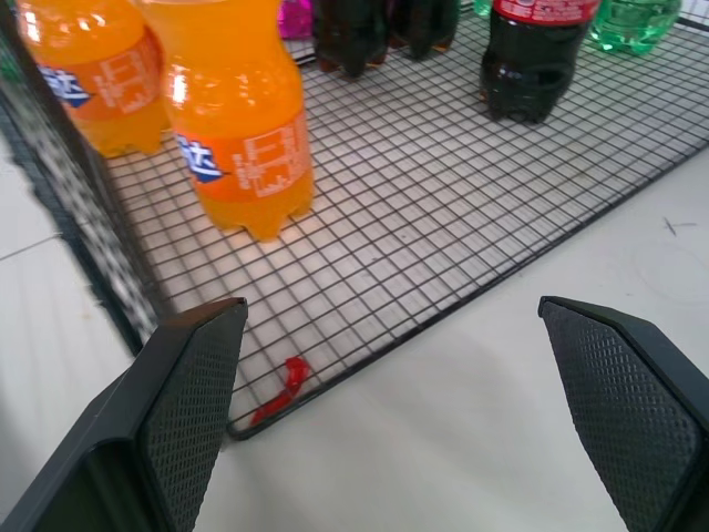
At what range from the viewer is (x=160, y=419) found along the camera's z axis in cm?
6.2

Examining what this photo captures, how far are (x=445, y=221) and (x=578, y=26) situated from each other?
5.37 inches

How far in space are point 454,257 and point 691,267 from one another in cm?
11.8

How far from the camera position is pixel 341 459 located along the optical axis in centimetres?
16.5

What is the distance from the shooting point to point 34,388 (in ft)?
0.623

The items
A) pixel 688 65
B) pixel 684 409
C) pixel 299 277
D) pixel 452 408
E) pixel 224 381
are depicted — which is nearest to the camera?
pixel 684 409

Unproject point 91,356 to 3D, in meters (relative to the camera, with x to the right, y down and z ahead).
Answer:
(-0.120, 0.040, 0.200)

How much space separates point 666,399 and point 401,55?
0.369 meters

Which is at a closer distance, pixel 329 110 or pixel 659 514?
pixel 659 514

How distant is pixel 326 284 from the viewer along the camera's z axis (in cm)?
22.1

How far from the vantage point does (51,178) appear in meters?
0.090

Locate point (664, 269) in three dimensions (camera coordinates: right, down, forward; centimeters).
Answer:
(15.6, 0.1, 21.6)

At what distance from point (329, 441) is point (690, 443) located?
131mm

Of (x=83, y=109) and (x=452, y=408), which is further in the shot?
(x=83, y=109)

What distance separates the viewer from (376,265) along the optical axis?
22.7 centimetres

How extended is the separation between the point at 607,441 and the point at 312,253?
17.6 cm

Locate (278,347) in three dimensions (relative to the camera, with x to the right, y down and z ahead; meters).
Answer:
(-0.034, 0.036, 0.199)

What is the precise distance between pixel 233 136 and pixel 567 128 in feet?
0.766

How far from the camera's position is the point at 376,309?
0.687ft

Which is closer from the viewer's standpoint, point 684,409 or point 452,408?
point 684,409

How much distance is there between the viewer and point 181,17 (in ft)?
0.504

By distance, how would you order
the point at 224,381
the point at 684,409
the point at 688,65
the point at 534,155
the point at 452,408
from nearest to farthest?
the point at 684,409 < the point at 224,381 < the point at 452,408 < the point at 534,155 < the point at 688,65

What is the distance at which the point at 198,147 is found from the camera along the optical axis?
7.52 inches
